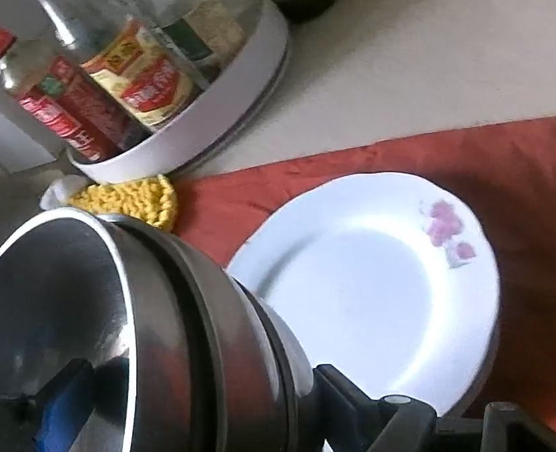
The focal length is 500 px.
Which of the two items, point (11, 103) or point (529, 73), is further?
point (11, 103)

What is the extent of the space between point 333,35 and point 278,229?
0.265m

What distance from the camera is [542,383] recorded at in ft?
0.661

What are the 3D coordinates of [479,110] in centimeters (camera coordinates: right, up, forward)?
(14.5, 8.2, 32.8)

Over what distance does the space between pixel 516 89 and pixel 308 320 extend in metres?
0.219

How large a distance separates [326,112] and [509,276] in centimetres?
22.9

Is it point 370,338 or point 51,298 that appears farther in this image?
point 370,338

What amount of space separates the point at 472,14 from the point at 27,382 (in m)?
0.428

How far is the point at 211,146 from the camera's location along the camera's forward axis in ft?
1.549

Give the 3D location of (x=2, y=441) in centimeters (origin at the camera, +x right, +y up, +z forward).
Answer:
(-4.4, -3.5, 6.7)

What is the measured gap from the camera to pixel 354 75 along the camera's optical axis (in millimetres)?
430

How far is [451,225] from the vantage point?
256 mm

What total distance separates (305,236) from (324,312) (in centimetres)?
5.3

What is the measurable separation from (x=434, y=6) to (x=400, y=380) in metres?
0.351

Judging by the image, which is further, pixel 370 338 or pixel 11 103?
pixel 11 103

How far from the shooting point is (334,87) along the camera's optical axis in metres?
0.434

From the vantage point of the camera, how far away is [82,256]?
0.146 metres

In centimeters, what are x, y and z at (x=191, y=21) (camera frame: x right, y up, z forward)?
(-7.1, 18.3, 41.5)

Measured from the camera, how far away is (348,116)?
401 mm

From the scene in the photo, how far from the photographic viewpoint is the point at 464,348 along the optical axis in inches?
8.63

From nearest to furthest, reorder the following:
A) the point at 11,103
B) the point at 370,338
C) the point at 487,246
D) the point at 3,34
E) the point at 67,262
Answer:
the point at 67,262 → the point at 487,246 → the point at 370,338 → the point at 3,34 → the point at 11,103

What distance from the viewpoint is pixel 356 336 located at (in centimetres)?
27.3

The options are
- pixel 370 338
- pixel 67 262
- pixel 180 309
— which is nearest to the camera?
pixel 180 309
